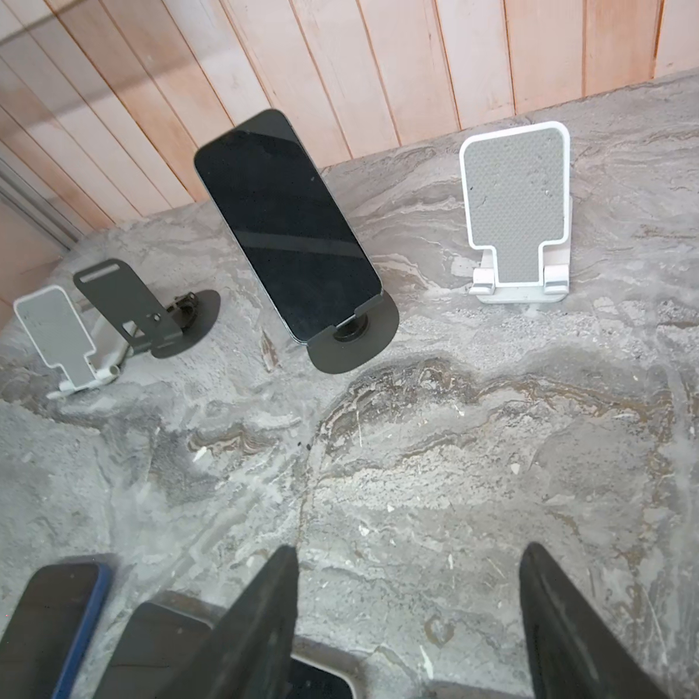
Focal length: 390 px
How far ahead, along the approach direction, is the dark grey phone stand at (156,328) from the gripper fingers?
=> 27.5cm
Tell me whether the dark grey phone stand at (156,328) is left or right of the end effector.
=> left
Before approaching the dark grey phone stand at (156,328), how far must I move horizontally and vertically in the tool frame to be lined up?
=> left: 23.1cm, then down: 6.7cm
